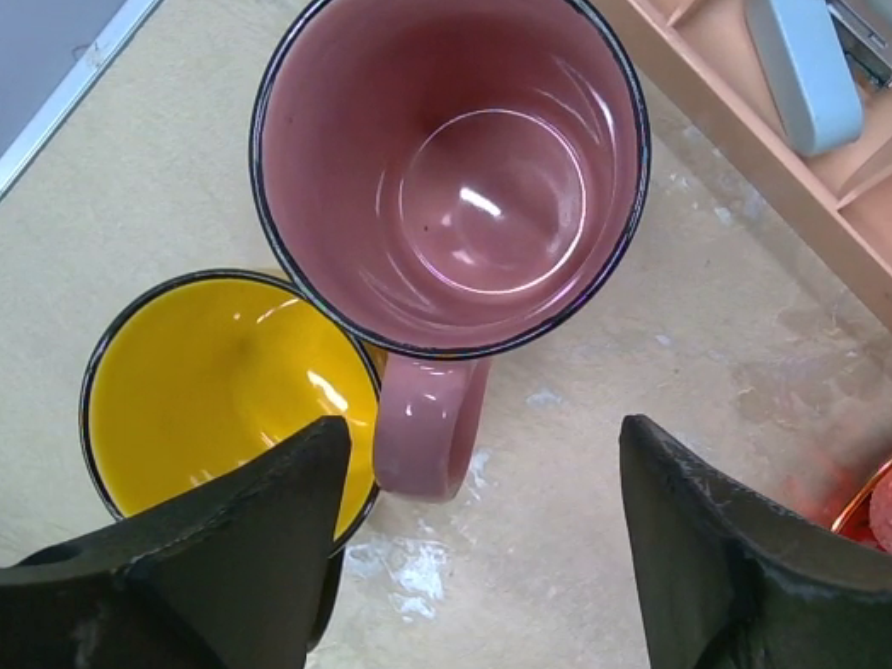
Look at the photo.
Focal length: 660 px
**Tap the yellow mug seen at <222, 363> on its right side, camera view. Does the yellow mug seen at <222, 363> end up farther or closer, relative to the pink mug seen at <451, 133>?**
Farther

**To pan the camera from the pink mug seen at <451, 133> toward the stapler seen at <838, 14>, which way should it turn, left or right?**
Right

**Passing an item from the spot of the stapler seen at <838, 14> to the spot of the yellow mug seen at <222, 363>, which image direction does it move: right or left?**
Left

